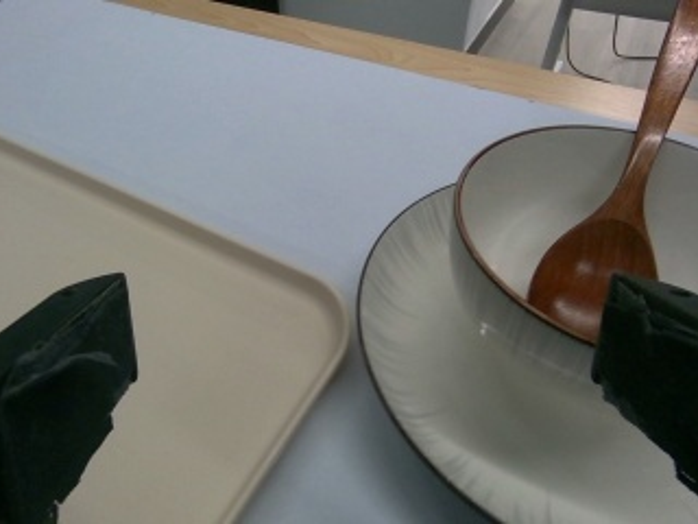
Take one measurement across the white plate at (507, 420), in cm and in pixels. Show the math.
True size ≈ 5.1 cm
Opposite edges: (436, 470), (559, 369)
Apparent size = √((559 - 436)² + (470 - 369)²) = 159 px
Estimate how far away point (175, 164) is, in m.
0.320
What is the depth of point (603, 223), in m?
0.183
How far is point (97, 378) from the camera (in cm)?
7.4
